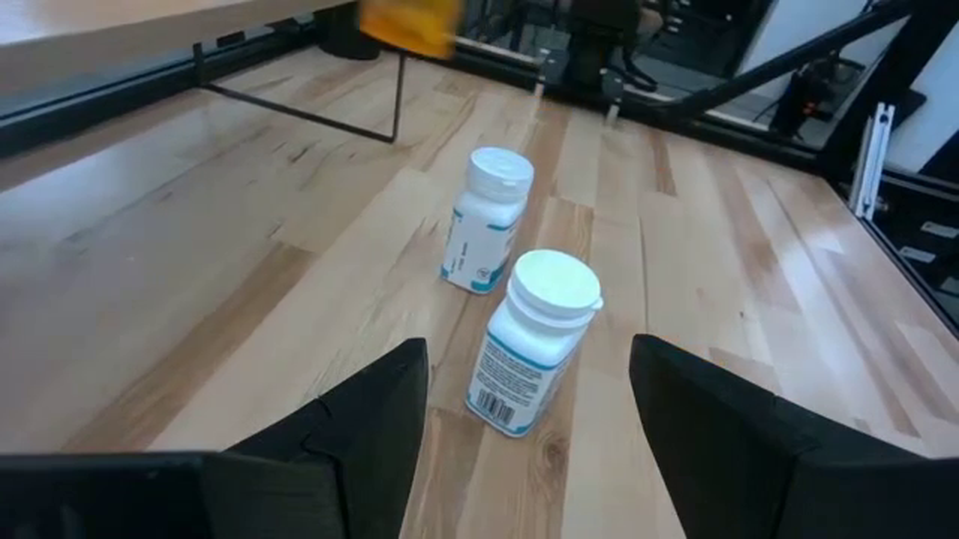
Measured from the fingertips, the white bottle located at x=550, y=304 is 9 cm away.
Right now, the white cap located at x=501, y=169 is 19 cm from the gripper tips.
